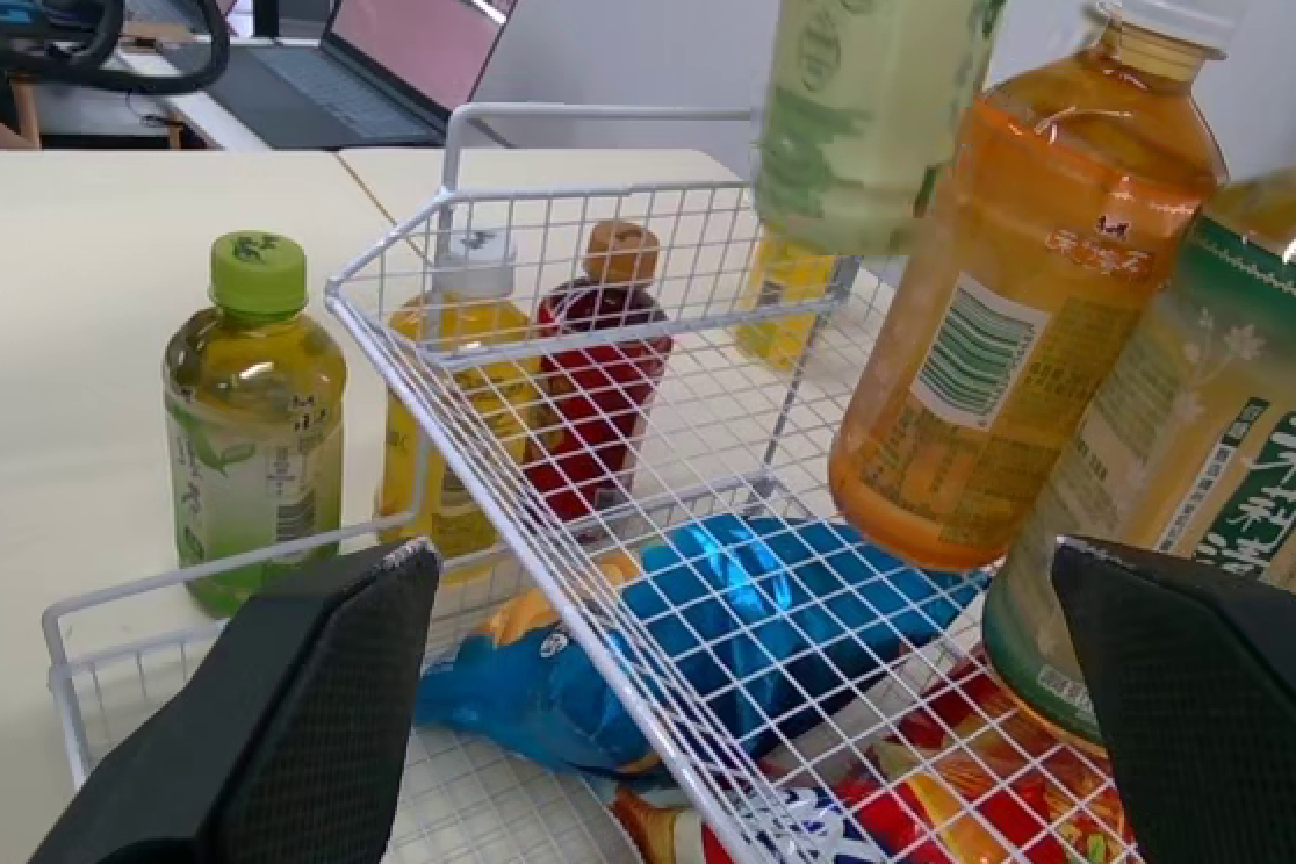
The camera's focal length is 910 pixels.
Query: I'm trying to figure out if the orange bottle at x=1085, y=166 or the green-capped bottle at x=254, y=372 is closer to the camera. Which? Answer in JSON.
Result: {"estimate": "orange bottle"}
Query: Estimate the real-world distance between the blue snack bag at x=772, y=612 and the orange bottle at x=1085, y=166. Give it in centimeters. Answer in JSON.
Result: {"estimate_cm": 16.9}
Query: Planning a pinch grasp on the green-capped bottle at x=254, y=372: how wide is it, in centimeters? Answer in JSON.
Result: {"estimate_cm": 5.8}
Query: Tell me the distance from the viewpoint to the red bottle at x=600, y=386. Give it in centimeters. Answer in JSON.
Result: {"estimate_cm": 38.1}
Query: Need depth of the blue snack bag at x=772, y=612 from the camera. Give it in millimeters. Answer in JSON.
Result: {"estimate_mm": 307}
